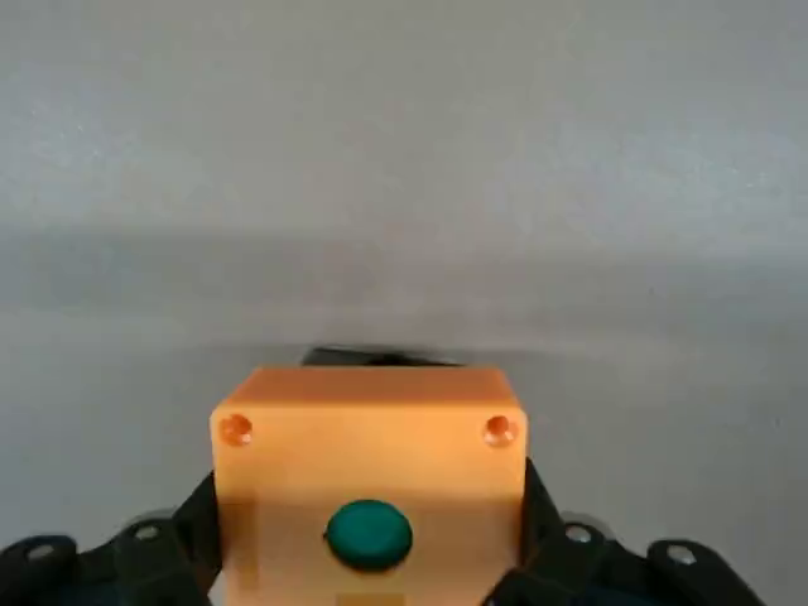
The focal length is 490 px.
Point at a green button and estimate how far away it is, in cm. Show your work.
Location: (366, 533)
Endpoints: (323, 536), (412, 536)
Size in the image = 412 - 323 = 89 px
Real size: about 2.2 cm
Distance = focal length * real size / size in the image = 490 * 2.2 / 89 = 12.1 cm
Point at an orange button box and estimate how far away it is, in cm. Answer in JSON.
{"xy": [369, 443], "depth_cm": 11.7}
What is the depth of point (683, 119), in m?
0.183
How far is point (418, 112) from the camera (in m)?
0.182
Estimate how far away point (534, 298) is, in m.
0.194
